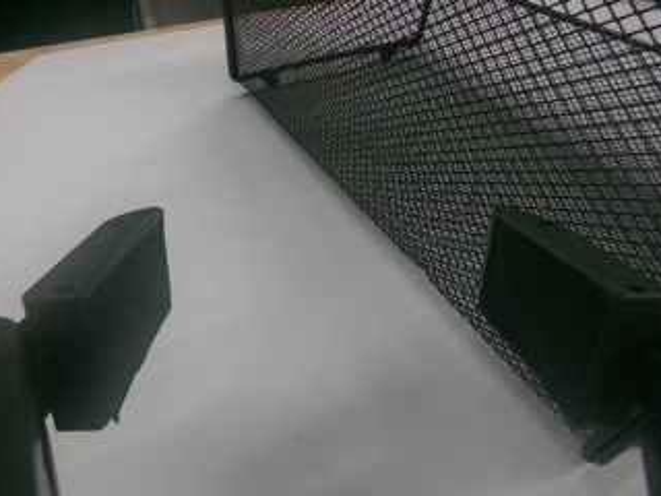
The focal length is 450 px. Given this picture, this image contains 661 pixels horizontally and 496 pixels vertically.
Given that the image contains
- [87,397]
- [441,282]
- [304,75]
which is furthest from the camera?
[304,75]

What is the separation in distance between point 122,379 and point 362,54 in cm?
34.8

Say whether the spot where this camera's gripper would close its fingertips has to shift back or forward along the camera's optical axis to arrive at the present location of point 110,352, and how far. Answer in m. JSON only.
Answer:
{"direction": "back", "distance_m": 0.032}

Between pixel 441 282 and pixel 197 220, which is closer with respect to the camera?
pixel 441 282

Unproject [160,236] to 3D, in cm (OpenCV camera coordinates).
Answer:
(-3.9, -0.3, 9.9)

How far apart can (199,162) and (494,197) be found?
0.562 ft

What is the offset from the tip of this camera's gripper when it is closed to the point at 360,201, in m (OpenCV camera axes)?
(0.019, -0.020, 0.136)

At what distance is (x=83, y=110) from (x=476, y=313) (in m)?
0.291

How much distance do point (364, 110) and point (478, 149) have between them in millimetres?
81

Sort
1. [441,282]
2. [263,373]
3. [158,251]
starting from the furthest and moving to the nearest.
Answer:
[441,282]
[263,373]
[158,251]

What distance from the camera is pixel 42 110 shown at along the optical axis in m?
0.304

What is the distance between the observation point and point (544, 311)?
0.297ft

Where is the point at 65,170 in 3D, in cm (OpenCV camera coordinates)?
(-15.8, -4.6, 25.4)

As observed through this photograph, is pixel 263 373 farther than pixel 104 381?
Yes

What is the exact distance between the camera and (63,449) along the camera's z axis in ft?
0.472

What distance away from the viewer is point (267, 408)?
6.29 inches

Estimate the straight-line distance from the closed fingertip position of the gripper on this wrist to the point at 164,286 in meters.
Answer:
0.039

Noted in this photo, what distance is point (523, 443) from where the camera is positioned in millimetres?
157

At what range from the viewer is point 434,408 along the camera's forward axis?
6.45 inches

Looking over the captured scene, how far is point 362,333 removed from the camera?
0.606 feet

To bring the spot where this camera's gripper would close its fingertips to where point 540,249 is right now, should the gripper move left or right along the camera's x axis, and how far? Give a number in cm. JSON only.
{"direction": "right", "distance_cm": 4.4}

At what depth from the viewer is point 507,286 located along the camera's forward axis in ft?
0.333

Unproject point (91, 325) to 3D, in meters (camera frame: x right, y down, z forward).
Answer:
(-0.038, 0.013, 0.069)

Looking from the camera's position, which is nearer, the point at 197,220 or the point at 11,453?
the point at 11,453

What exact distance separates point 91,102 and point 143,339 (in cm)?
29.1

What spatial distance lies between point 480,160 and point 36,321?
0.854ft

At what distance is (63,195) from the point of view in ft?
0.780
